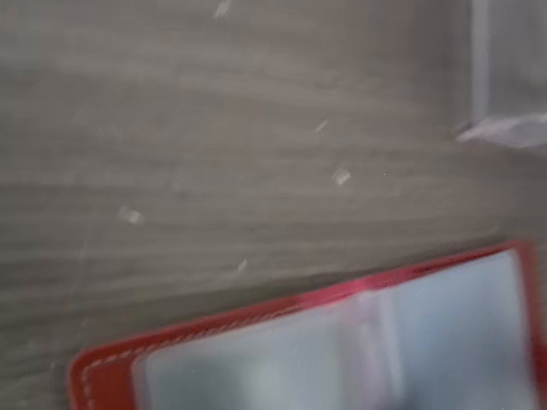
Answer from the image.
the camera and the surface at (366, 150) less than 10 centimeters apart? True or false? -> false
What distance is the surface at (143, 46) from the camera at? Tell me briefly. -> The depth of the surface at (143, 46) is 12.6 centimeters.
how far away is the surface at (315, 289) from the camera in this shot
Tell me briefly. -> The estimated depth of the surface at (315, 289) from the camera is 13.9 centimeters.
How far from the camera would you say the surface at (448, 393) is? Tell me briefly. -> The surface at (448, 393) has a depth from the camera of 15.6 centimeters.
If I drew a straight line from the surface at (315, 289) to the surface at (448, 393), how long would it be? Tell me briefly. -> The distance of the surface at (315, 289) from the surface at (448, 393) is about 6.2 centimeters.
